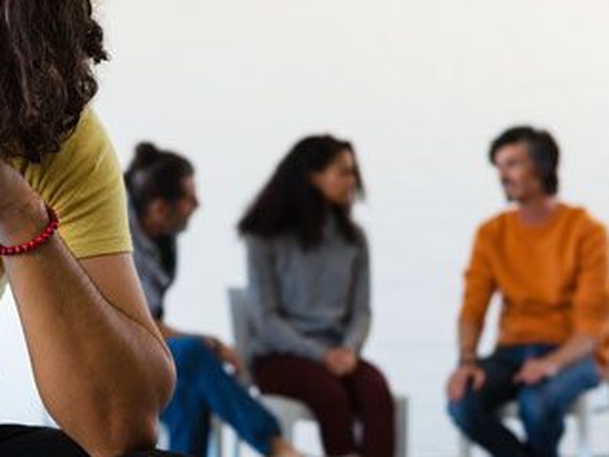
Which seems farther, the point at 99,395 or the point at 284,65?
the point at 284,65

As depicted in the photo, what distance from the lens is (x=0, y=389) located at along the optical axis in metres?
1.78

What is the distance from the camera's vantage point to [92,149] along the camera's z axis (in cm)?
161

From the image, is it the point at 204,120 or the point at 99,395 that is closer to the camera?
the point at 99,395

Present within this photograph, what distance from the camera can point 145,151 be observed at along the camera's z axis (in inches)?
185

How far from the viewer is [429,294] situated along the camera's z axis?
20.6ft

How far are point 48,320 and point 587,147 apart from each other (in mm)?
5145

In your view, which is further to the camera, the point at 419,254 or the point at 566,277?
the point at 419,254

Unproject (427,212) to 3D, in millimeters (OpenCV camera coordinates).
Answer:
(461, -61, 6279)

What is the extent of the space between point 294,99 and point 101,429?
4.75 meters

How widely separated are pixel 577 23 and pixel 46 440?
204 inches

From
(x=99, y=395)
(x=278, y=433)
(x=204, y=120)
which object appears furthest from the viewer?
(x=204, y=120)

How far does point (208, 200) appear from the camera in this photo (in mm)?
6095

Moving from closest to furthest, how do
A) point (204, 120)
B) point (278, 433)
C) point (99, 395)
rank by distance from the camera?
point (99, 395) → point (278, 433) → point (204, 120)

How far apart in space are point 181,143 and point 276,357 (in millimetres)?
1676

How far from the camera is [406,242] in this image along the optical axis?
626cm

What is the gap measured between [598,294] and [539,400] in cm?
36

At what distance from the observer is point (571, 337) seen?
4.75 m

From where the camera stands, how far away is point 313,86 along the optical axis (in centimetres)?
619

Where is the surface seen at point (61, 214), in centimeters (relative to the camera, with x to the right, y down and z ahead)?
(-23, -1, 158)

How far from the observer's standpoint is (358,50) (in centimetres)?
623

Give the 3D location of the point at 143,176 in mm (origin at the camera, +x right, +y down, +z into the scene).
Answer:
(-451, -147, 4630)

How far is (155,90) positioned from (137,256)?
5.47 ft
